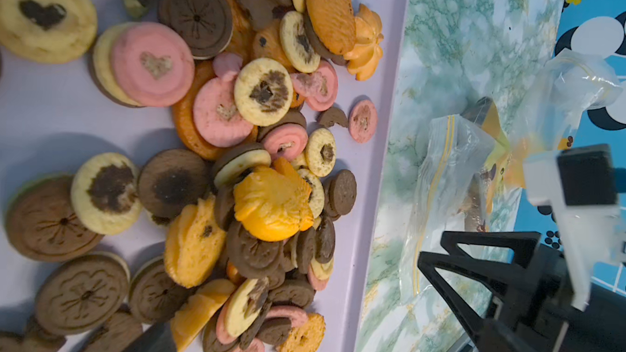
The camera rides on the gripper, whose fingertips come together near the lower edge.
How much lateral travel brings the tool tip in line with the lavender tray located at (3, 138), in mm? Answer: I'd say 114 millimeters left.
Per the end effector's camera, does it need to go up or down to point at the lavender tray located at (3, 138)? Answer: It's up.
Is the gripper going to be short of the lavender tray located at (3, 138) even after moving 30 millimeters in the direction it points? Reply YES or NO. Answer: YES
